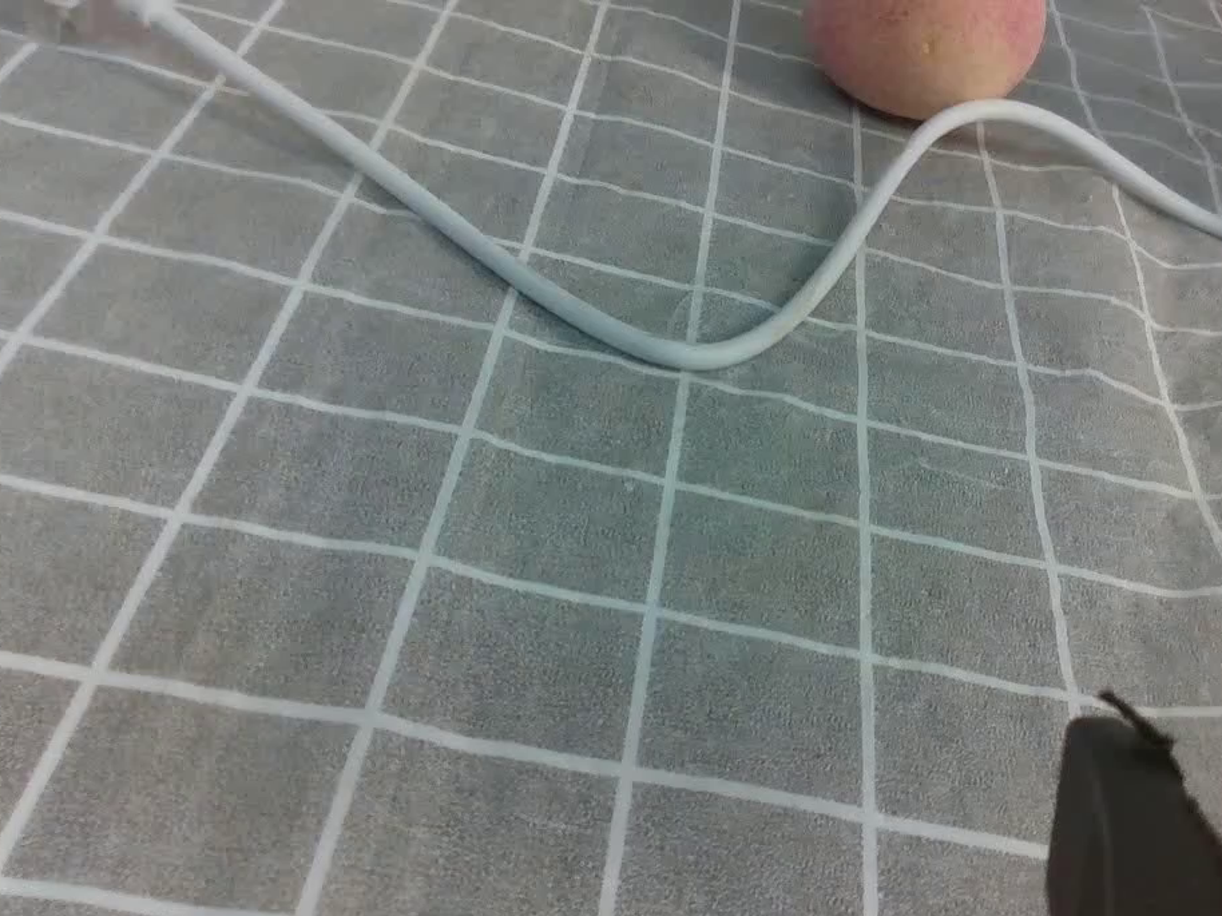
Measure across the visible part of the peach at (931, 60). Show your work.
True span ≈ 7.3 cm
Endpoints: (814, 60), (1035, 60)
Span in the image = 1035 - 814 = 221 px
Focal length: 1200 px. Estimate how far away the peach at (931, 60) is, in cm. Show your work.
Distance = focal length · true span / span in the image = 1200 · 7.3 / 221 = 39.6 cm
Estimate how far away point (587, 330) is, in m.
0.30
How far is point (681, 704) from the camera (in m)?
0.23
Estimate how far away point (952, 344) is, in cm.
34.7
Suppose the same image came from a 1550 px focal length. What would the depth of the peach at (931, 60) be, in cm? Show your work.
Distance = focal length · true span / span in the image = 1550 · 7.3 / 221 = 51.2 cm
